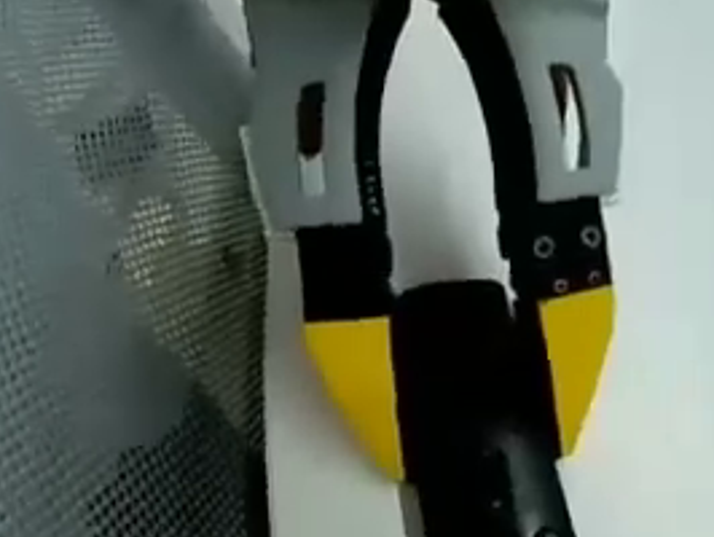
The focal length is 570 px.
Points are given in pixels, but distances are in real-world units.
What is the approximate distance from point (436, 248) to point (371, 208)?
0.07 m

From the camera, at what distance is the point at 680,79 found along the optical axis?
0.851 feet

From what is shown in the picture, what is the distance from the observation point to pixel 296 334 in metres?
0.19

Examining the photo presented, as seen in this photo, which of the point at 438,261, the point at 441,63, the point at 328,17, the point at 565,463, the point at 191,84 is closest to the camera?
the point at 328,17

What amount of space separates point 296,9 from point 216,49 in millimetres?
144

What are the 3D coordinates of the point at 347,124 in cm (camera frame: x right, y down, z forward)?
(-0.3, -3.3, 12.9)

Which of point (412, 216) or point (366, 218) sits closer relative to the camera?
point (366, 218)

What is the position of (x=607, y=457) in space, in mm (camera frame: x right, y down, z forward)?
(71, 55, 144)

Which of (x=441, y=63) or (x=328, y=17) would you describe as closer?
(x=328, y=17)

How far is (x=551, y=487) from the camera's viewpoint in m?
0.13

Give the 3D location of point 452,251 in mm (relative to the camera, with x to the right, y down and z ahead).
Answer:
(34, -6, 202)

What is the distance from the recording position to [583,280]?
12.8 cm

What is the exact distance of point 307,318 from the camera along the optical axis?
135 mm

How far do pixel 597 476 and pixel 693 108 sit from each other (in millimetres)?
202

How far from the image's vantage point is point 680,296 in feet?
0.57

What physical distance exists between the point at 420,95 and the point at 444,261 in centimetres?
10.6

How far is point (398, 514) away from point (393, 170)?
13.9cm

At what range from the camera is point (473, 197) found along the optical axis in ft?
0.71

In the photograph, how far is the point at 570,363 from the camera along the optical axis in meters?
0.13

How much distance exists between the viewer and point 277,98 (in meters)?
0.13

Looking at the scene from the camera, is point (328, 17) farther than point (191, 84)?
No

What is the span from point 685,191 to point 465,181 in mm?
93

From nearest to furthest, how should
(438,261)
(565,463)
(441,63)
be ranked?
(565,463), (438,261), (441,63)
